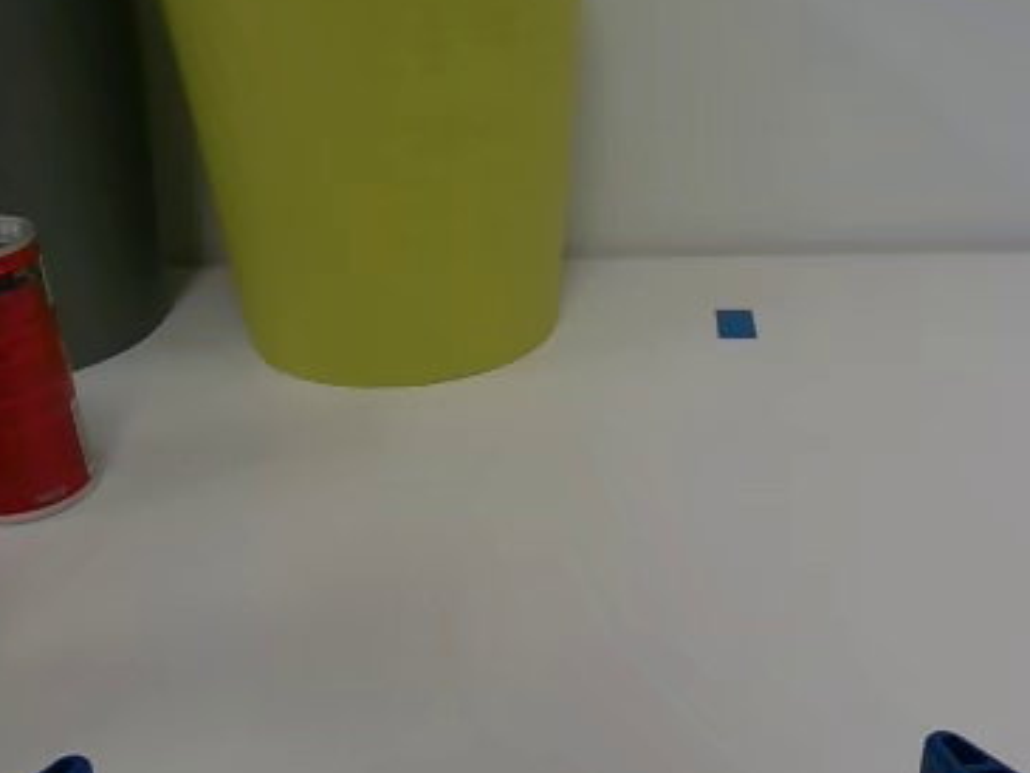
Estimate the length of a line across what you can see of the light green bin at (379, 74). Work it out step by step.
Actual span ≈ 16.7 cm
Edge pixels: (194, 117), (574, 82)
Span in pixels = √((574 − 194)² + (117 − 82)²) = 382 px
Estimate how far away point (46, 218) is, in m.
0.50
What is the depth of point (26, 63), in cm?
46.3
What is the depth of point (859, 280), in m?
0.61
